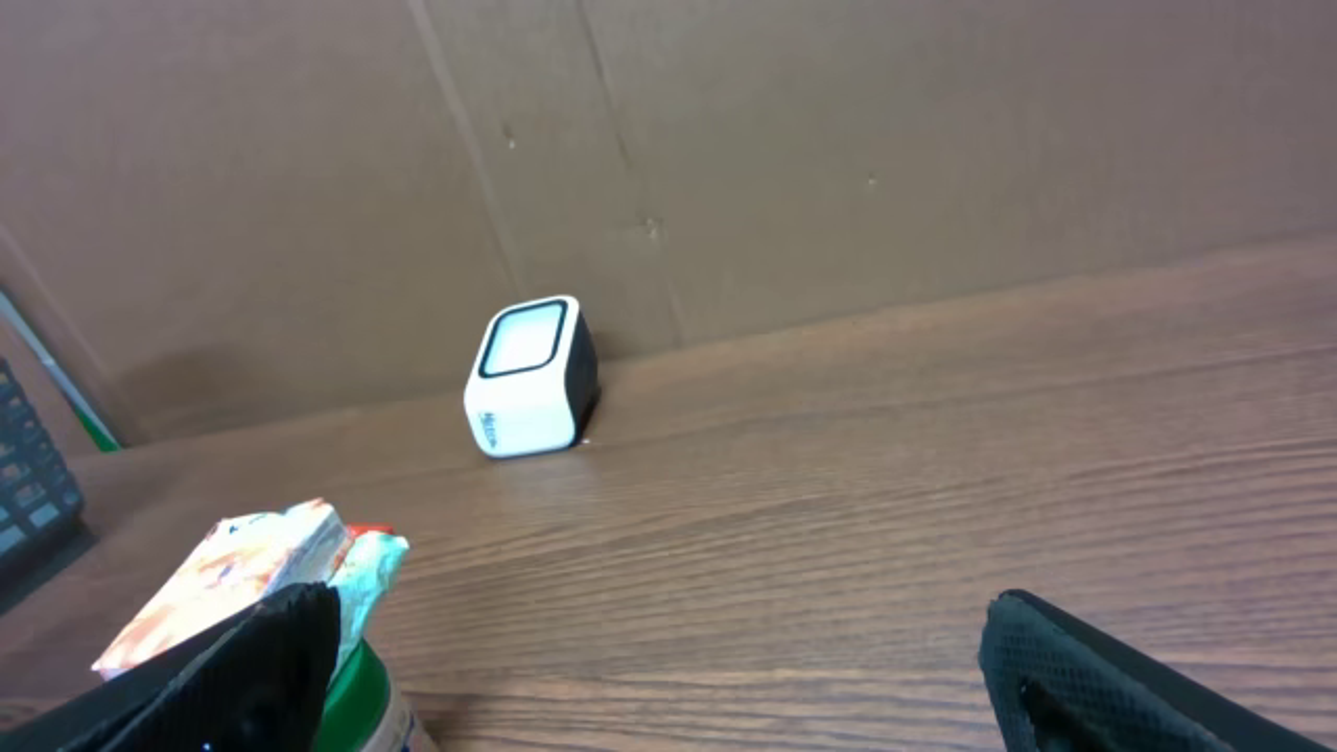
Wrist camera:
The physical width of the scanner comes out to 12 centimeters.
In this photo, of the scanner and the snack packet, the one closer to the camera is the snack packet.
